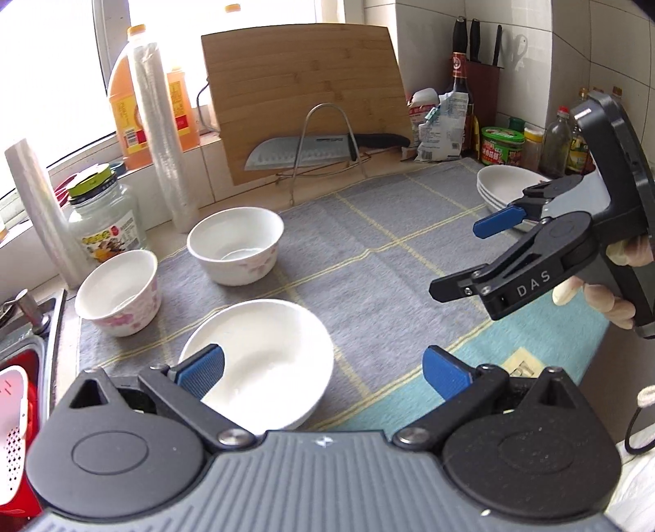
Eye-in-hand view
From where this photo was taken, how far away is the point at <93, 111>?
1) 30 in
2) 108 in
3) 57 in
4) 16 in
4)
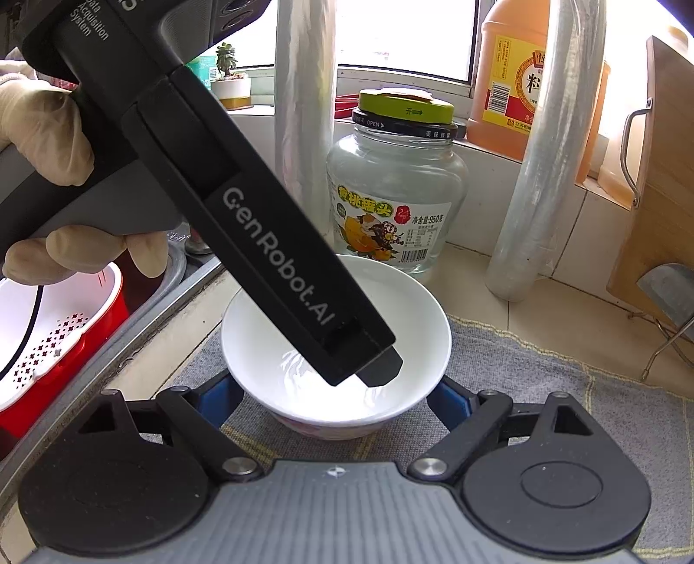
From where this photo was taken, how far away is the point at <610, 282>?
1) 27 in
2) 4 in
3) 8 in
4) 14 in
3)
